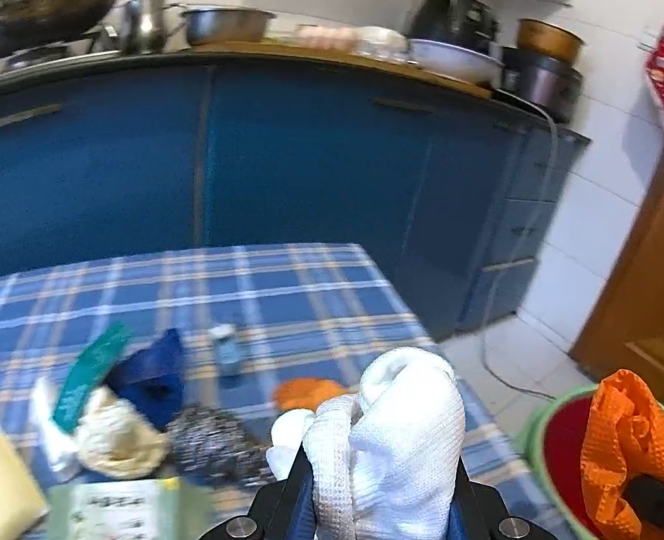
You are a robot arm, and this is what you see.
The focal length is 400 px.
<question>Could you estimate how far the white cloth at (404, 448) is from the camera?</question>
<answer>approx. 0.081 m</answer>
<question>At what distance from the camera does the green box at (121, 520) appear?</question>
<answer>approx. 0.164 m</answer>
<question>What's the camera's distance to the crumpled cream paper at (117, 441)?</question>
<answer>approx. 0.189 m</answer>
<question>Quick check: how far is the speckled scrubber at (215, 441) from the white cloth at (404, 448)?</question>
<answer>approx. 0.164 m</answer>
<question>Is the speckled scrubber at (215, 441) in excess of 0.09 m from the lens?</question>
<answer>yes</answer>
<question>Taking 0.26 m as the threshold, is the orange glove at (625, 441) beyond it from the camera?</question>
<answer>no</answer>
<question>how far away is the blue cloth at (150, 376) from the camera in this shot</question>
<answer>approx. 0.247 m</answer>
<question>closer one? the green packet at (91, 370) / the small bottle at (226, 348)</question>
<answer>the green packet</answer>
